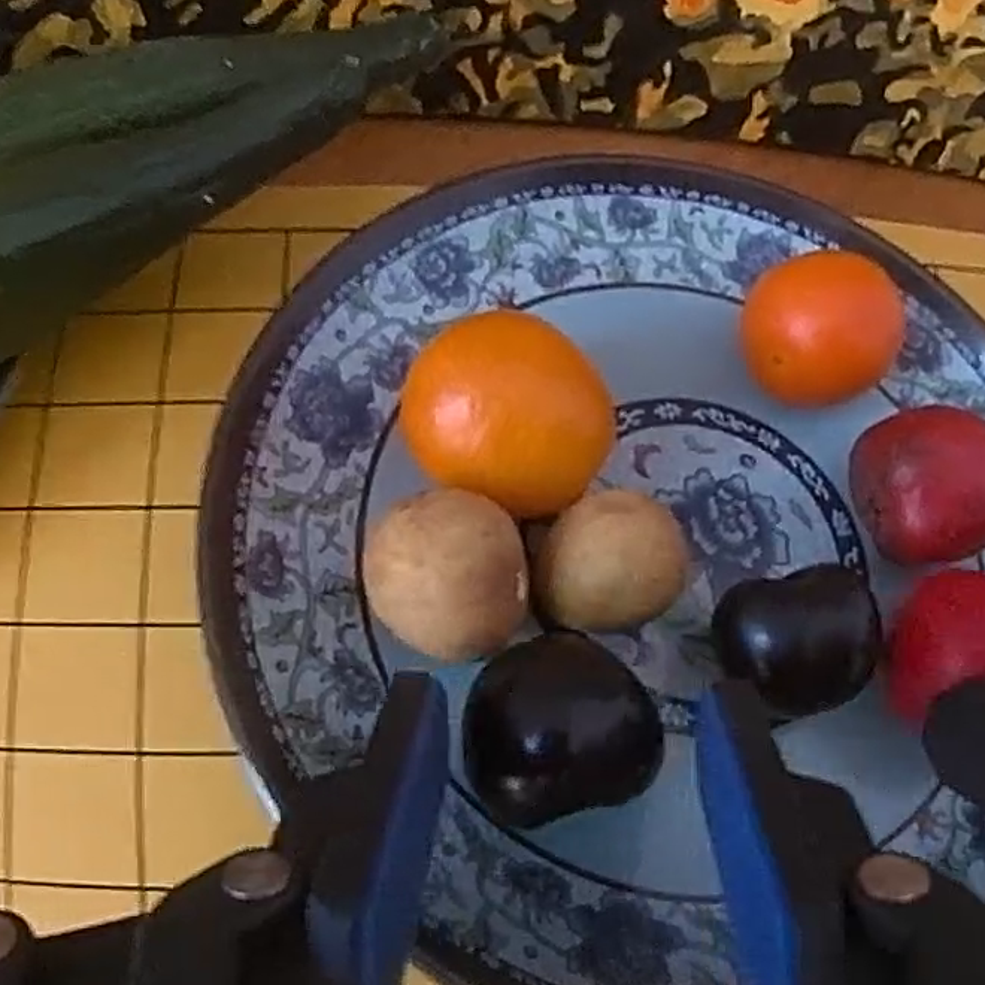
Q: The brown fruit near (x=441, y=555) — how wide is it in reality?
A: About 2.4 centimeters, judging by the image.
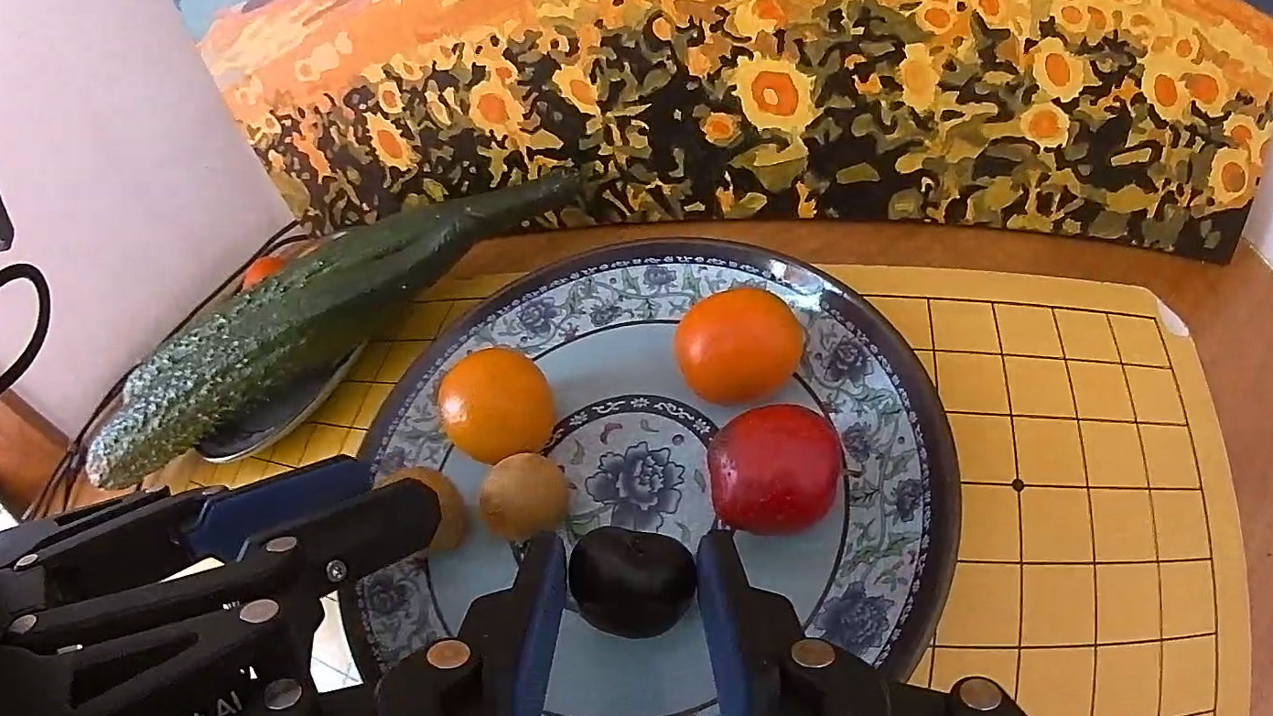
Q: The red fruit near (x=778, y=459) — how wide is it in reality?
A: About 3.0 centimeters, judging by the image.
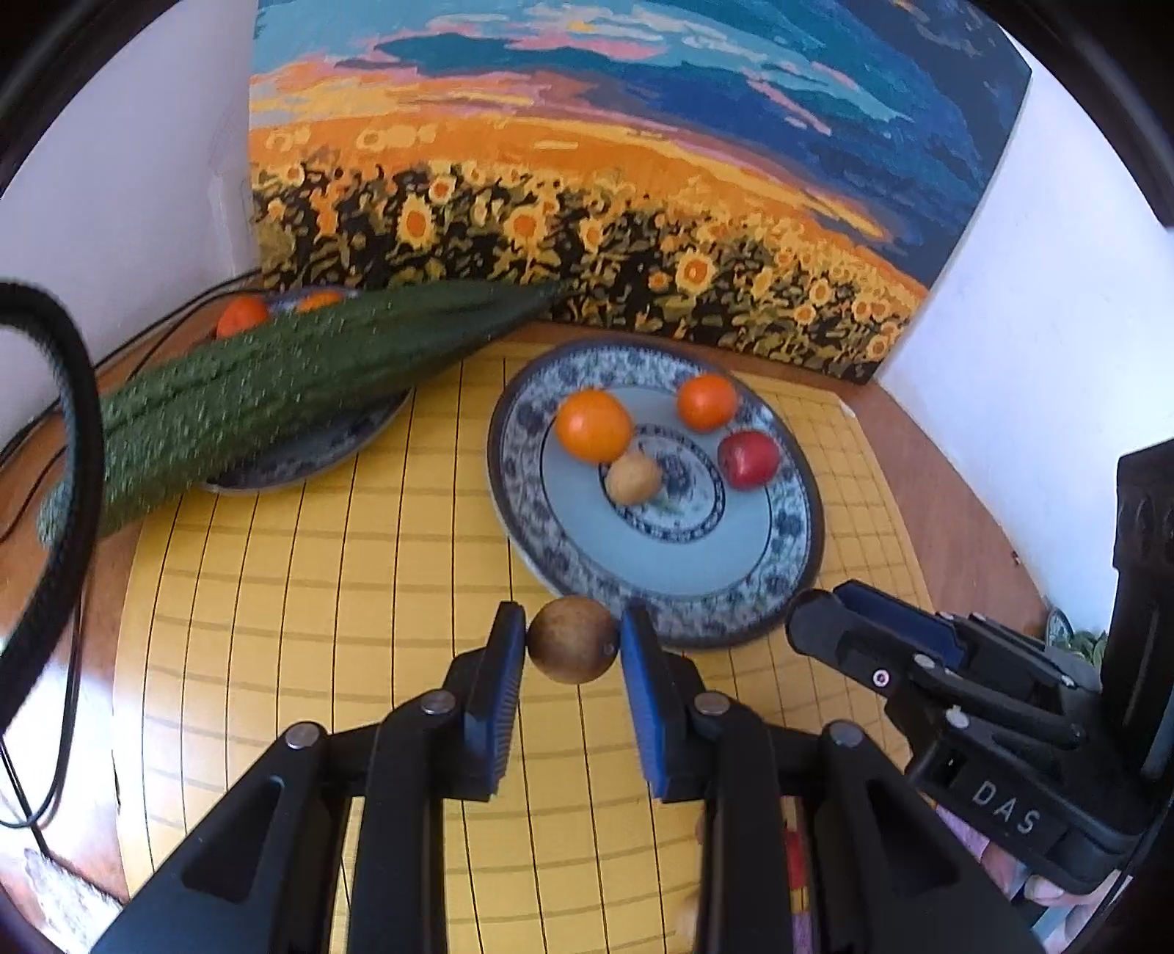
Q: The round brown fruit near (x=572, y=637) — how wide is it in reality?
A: About 2.4 centimeters, judging by the image.
